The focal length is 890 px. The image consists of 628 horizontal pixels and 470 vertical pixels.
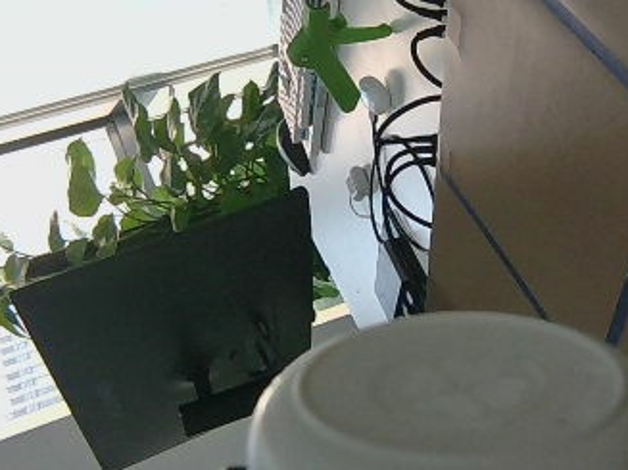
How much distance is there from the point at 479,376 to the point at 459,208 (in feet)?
2.036

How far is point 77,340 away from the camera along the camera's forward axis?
98.8 cm

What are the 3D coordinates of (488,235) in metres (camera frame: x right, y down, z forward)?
(0.138, 0.000, 0.697)

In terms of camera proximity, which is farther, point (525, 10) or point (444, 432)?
point (525, 10)

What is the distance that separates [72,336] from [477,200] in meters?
0.493

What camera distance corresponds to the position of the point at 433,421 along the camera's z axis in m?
0.114

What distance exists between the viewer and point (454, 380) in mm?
122

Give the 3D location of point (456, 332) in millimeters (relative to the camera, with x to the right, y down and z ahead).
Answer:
(21, 15, 133)

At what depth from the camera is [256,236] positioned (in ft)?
3.223

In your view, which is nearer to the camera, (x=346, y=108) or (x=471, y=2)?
(x=471, y=2)

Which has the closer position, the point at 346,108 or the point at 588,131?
the point at 588,131

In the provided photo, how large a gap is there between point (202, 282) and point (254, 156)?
6.751 ft

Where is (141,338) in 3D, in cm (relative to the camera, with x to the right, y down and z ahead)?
(-19.2, 11.6, 103.2)

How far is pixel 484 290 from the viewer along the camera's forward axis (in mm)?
739

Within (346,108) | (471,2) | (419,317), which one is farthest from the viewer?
(346,108)

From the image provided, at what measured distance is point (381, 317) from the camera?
137.0cm

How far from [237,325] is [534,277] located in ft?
1.725

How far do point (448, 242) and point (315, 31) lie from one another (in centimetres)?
27.3

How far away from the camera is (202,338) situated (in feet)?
3.555

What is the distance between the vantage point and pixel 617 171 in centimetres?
49.2

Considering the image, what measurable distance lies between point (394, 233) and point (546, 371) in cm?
103.1

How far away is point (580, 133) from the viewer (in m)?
0.514

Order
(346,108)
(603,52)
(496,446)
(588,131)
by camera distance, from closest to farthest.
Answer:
(496,446)
(603,52)
(588,131)
(346,108)
